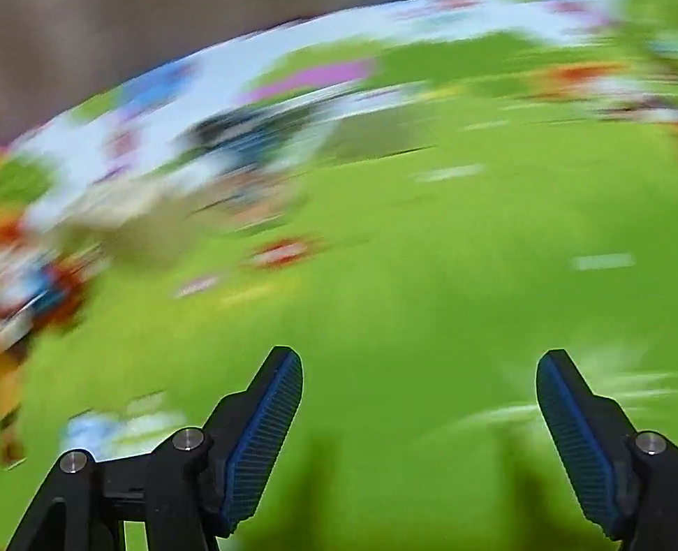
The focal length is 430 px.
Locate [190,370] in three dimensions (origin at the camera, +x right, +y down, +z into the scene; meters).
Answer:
(-0.082, 0.052, 0.221)

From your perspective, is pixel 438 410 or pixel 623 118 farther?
pixel 623 118

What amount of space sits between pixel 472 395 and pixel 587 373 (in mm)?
52

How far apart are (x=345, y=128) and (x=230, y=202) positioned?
0.400 ft

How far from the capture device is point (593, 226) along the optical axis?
0.711ft

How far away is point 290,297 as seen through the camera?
24.1 cm

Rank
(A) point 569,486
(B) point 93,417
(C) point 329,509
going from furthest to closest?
(B) point 93,417 → (C) point 329,509 → (A) point 569,486

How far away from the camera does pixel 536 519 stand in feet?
0.425

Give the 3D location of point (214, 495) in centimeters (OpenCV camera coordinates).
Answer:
(-2.5, 4.1, 7.1)

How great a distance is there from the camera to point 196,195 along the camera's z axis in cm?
32.3

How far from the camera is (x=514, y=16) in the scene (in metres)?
0.452

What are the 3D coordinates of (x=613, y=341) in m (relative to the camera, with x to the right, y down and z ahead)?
(0.123, 0.033, 0.167)

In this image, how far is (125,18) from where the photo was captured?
42.4 centimetres

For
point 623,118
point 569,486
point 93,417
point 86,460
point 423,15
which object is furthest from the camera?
point 423,15

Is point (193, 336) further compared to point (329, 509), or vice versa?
point (193, 336)

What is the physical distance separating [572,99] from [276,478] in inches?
14.68

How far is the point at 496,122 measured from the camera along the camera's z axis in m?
0.320

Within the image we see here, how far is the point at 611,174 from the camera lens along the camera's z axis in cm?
24.3

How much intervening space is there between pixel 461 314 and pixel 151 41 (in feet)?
1.636

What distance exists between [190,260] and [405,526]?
0.721 ft

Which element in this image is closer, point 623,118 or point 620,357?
point 620,357

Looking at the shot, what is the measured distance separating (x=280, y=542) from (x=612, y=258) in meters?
0.212

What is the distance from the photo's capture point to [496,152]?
0.290m
